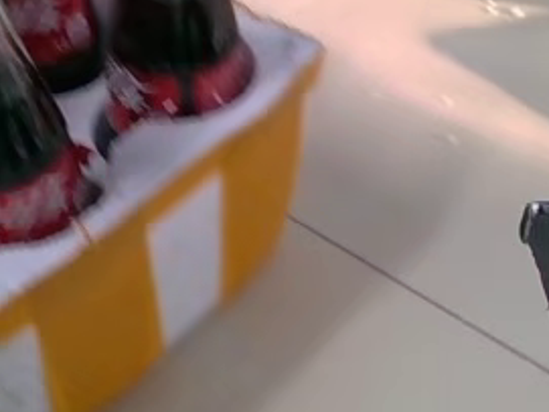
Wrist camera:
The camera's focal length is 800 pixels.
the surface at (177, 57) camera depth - 27.1 centimeters
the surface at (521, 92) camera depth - 43.5 centimeters
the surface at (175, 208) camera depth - 26.4 centimeters
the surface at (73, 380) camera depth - 27.0 centimeters
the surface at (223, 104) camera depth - 28.3 centimeters
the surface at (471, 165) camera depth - 39.4 centimeters
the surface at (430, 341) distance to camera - 32.5 centimeters
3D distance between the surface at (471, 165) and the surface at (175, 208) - 18.0 centimeters
